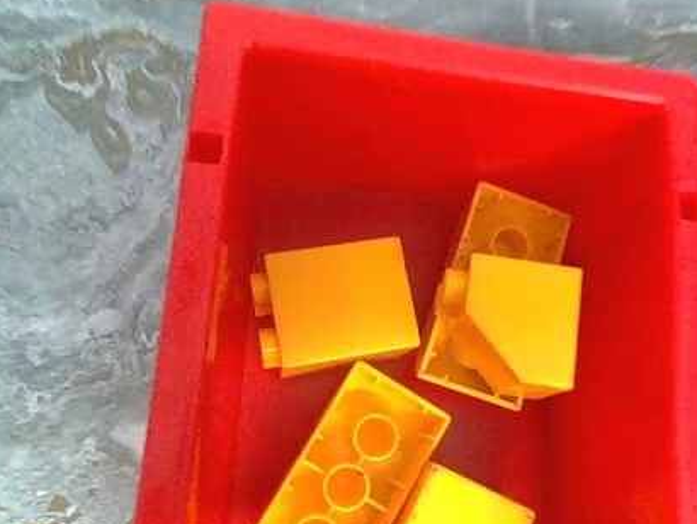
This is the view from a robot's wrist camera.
range offset pixel (150, 284) behind pixel (327, 252) (centimetres): 2.9
range offset pixel (65, 21) behind pixel (444, 293) (centimetres): 6.2
pixel (614, 315) depth value (centimetres): 17.1
pixel (674, 89) distance from lens (centimetres): 16.1
range to pixel (558, 126) (centimetres): 17.4
